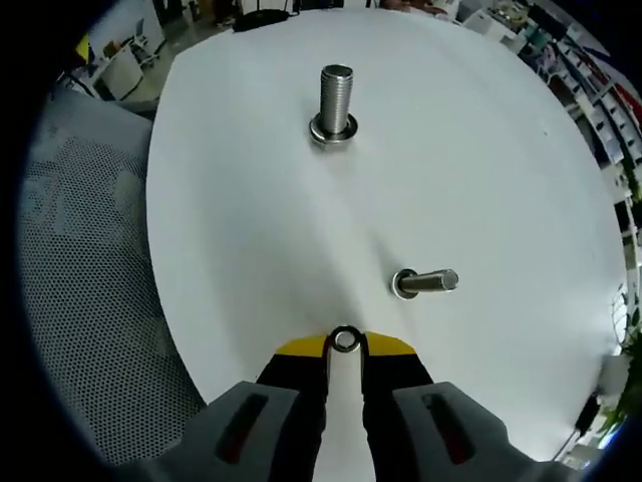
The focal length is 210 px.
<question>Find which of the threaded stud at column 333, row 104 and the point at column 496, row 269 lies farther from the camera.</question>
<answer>The point at column 496, row 269.</answer>
